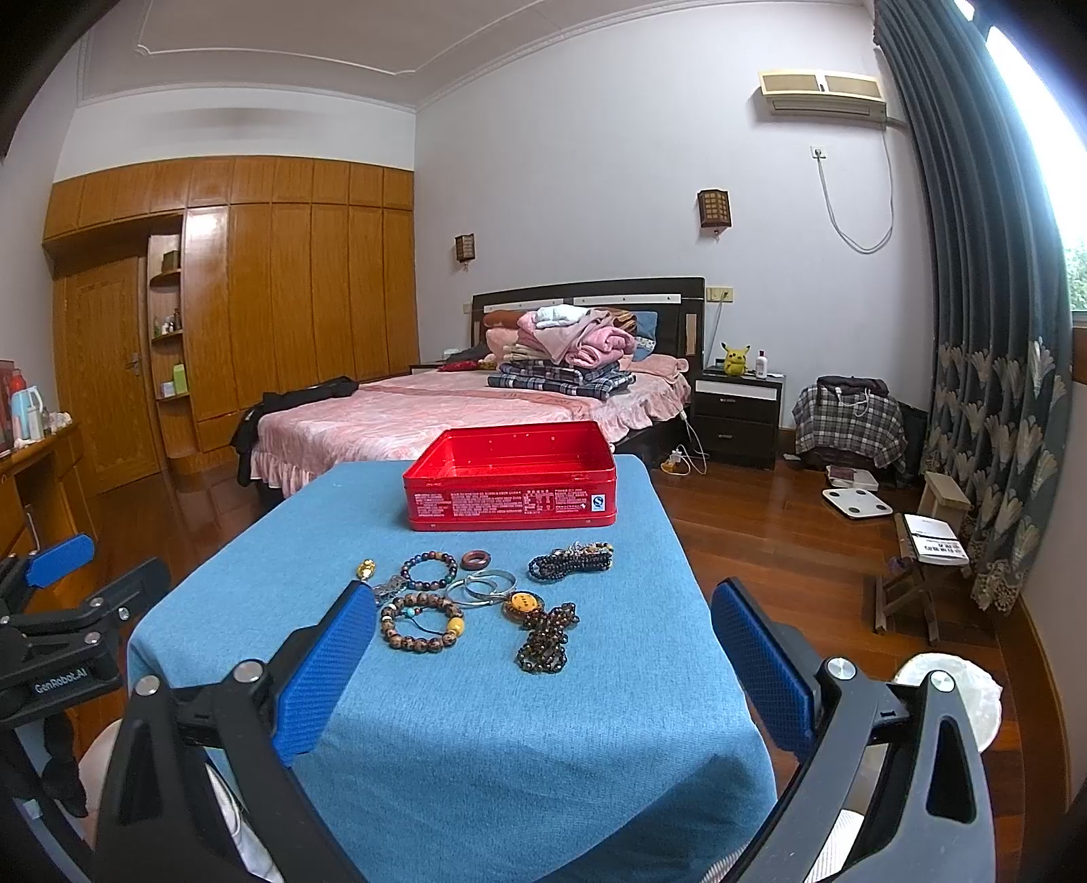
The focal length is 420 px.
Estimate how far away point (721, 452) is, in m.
2.08
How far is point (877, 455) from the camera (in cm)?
164.2
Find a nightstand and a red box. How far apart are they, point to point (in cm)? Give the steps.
Nightstand: at (734, 412), depth ~ 198.0 cm
Red box: at (530, 476), depth ~ 44.5 cm
Difference in the image plane ~ 103.0 cm
Depth difference = 198.0 - 44.5 = 153.5 cm
Total distance = sqrt(difference in the image plane**2 + depth difference**2) = sqrt(103.0**2 + 153.5**2) = 184.9 cm
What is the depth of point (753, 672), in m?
0.08
